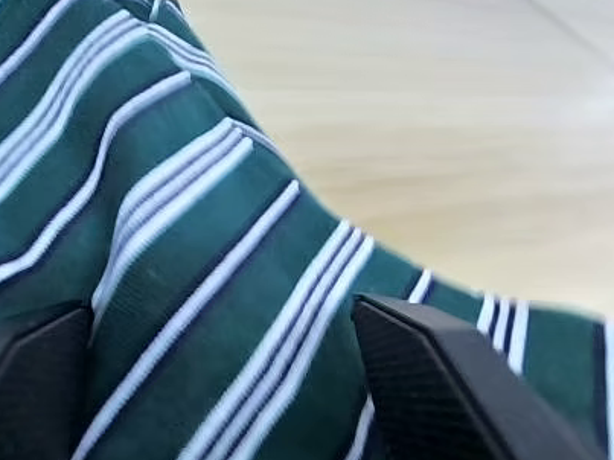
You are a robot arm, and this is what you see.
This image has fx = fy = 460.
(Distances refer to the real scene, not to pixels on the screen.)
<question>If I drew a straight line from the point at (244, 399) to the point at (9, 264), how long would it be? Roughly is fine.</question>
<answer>6 centimeters</answer>
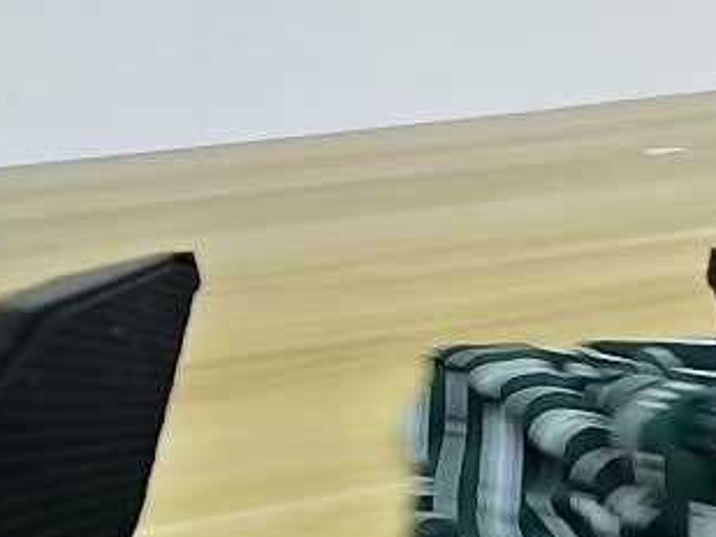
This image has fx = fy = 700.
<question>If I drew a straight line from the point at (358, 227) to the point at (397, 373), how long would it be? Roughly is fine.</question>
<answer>17 centimeters</answer>
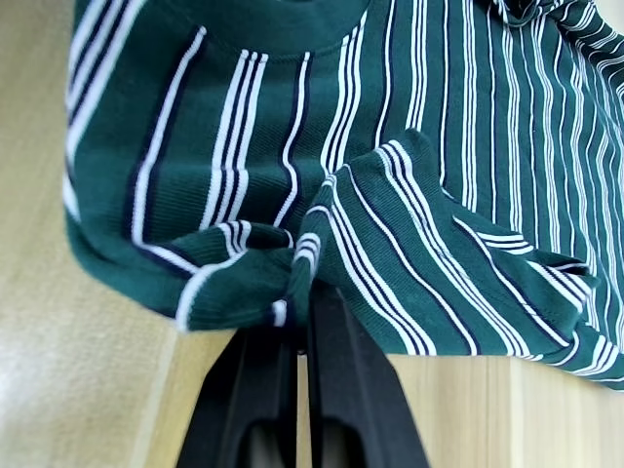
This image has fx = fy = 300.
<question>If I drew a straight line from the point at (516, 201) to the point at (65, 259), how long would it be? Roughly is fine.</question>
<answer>22 centimeters</answer>
